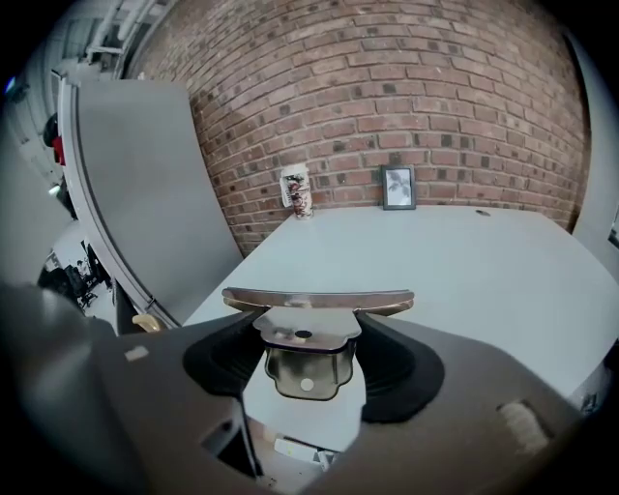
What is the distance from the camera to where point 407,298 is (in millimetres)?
91

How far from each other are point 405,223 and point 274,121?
1.839 feet

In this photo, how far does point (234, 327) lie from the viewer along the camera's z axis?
0.062m

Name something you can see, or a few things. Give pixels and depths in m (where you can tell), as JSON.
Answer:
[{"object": "long flat top bar", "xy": [319, 300]}, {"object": "white patterned paper cup", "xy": [295, 190], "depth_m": 0.450}, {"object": "red brick wall", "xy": [388, 88]}, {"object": "grey partition panel", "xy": [146, 183]}]

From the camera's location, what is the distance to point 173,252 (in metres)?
0.438

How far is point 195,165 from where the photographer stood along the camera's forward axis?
1.641 ft

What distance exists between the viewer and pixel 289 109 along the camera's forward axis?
0.402 metres

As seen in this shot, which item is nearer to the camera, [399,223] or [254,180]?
[399,223]

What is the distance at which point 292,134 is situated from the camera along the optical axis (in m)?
0.452

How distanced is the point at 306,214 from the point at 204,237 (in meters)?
0.468

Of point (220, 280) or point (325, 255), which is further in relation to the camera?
point (220, 280)

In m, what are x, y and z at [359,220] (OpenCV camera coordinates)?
(0.151, -0.066, 0.423)

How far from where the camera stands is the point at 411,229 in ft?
1.079

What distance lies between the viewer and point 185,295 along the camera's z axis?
1.547 feet

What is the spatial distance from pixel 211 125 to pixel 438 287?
3.109 feet

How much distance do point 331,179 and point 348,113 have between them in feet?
0.757

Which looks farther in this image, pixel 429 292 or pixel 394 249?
pixel 394 249

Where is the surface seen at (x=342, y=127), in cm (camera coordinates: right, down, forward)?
(11.0, -37.6, 39.6)
